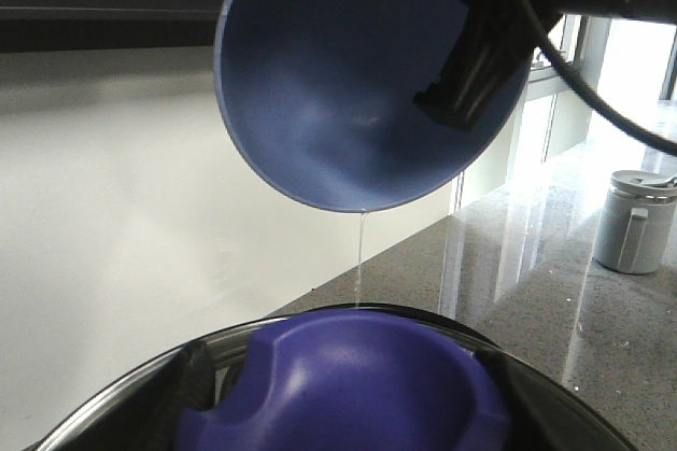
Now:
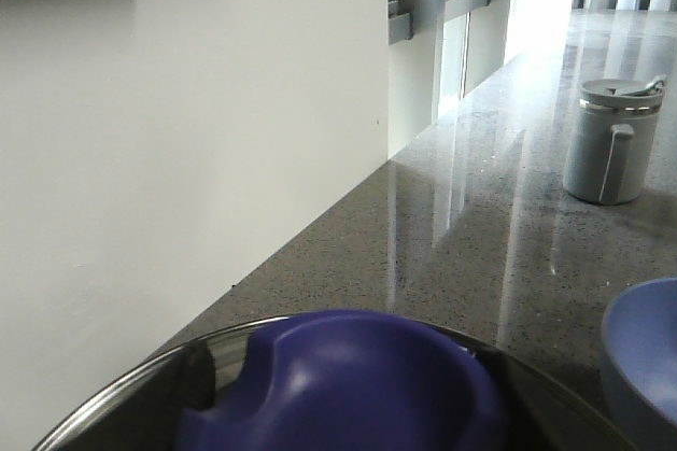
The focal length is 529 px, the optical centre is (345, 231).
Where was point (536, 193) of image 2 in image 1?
[568, 256]
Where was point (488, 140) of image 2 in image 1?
[539, 209]
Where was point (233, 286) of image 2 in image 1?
[312, 289]
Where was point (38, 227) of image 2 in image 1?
[207, 222]
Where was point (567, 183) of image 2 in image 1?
[595, 252]
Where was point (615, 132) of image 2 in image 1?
[632, 214]
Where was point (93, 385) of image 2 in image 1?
hidden
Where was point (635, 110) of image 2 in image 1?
[654, 198]
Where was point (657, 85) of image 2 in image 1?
[674, 180]
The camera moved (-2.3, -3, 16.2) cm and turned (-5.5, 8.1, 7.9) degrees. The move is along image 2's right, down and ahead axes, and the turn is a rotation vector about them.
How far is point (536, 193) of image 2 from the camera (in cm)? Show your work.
Match in image 1: (568, 256)
Lens distortion: small
Corrected for the turn = (568, 256) rotated by (5.5, -8.1, -7.9) degrees = (483, 181)
Disparity in x = 483 - 536 = -53 px
Pixels from centre = 483 - 345 = 138 px
Depth = (focal length * move right - pixels from centre * move ahead) / disparity = (529 * (-2.3) - 138 * 16.2) / (-53) = (-1216.7 - 2235.6) / (-53) = -3452.3 / (-53) = 65.1 cm
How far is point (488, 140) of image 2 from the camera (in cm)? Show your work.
Match in image 1: (539, 209)
Lens distortion: small
Corrected for the turn = (539, 209) rotated by (5.5, -8.1, -7.9) degrees = (451, 139)
Disparity in x = 451 - 488 = -37 px
Pixels from centre = 451 - 345 = 106 px
Depth = (focal length * move right - pixels from centre * move ahead) / disparity = (529 * (-2.3) - 106 * 16.2) / (-37) = (-1216.7 - 1717.2) / (-37) = -2933.9 / (-37) = 79.3 cm
